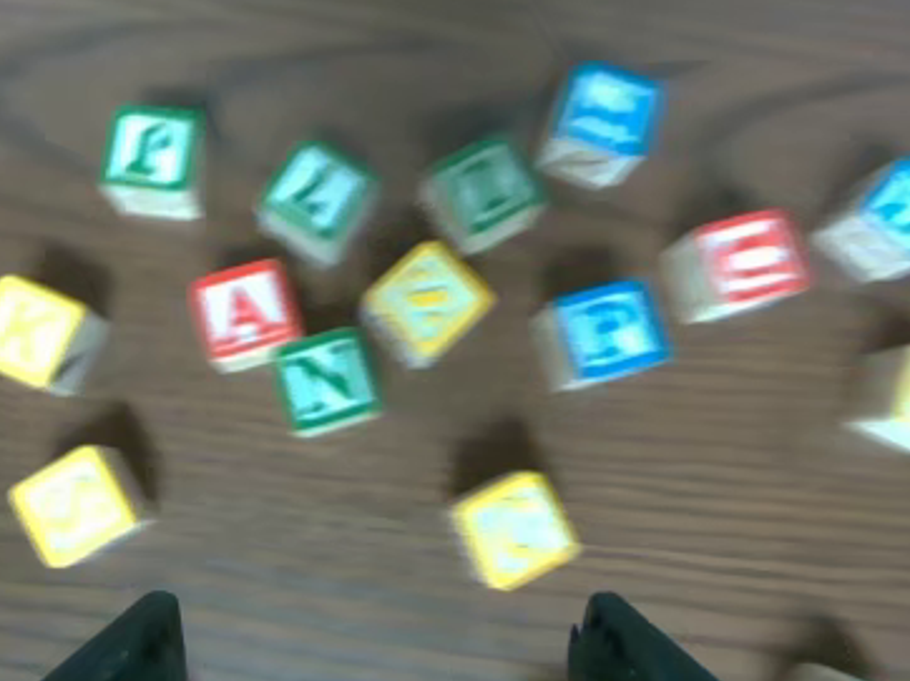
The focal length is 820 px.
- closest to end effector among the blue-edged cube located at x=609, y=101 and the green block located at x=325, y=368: green block
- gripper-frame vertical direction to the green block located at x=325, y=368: down
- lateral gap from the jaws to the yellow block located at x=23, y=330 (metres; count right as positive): -0.116
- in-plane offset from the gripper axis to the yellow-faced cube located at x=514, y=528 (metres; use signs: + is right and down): (+0.047, +0.098)
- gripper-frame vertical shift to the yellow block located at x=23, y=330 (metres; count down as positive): +0.041
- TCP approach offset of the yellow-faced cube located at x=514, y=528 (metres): 0.145
